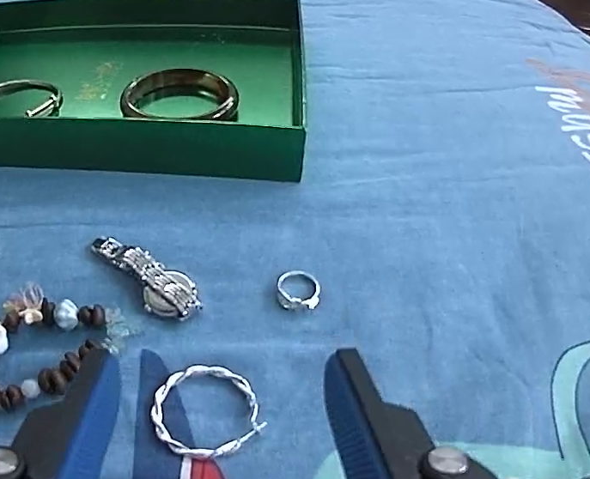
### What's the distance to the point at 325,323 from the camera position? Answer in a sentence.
The estimated depth of the point at 325,323 from the camera is 222 mm.

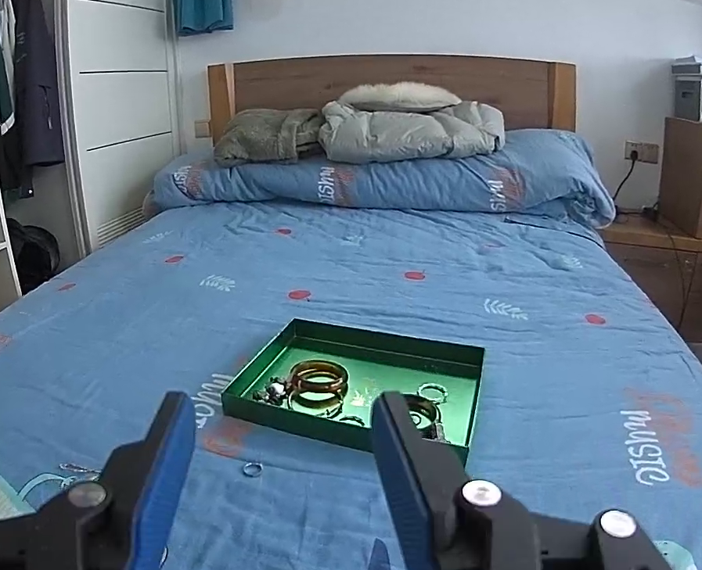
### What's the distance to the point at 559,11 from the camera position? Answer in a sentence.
The estimated depth of the point at 559,11 from the camera is 1612 mm.

